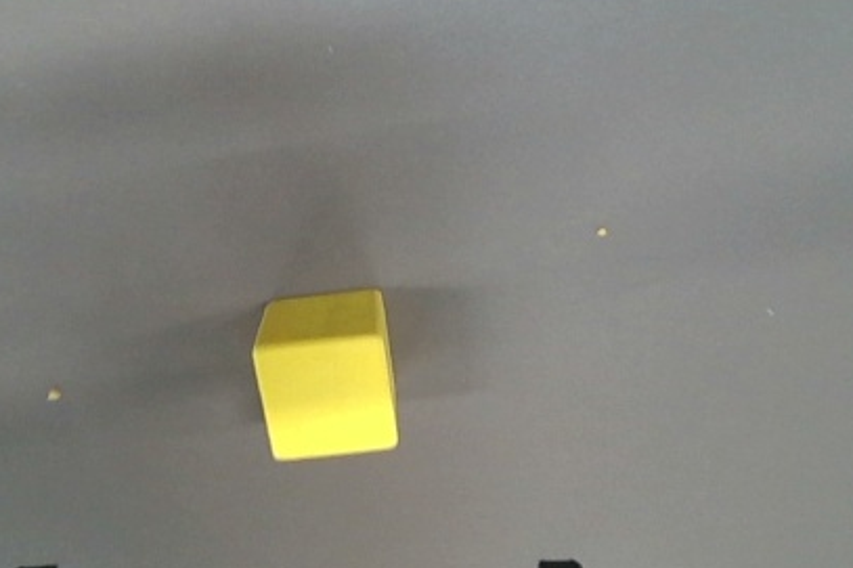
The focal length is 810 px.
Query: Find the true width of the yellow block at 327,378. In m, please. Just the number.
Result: 0.052
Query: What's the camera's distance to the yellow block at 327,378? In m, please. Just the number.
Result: 0.305
